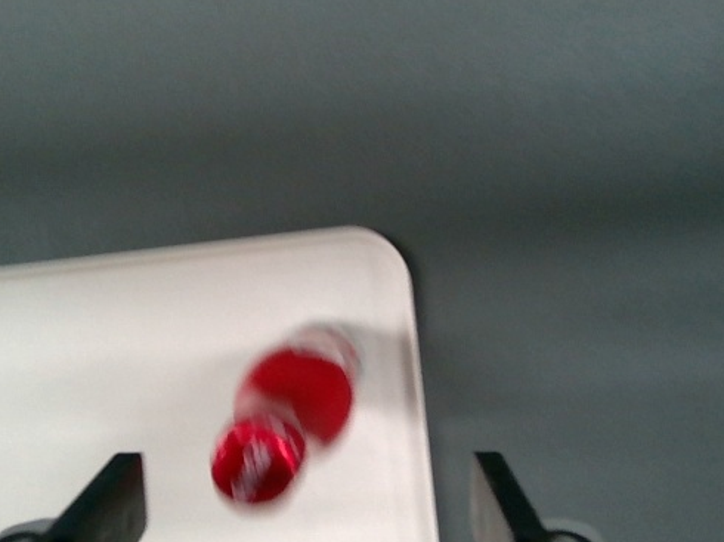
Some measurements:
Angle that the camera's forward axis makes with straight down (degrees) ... 2°
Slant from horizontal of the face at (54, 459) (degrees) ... 1°
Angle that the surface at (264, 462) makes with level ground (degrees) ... 12°
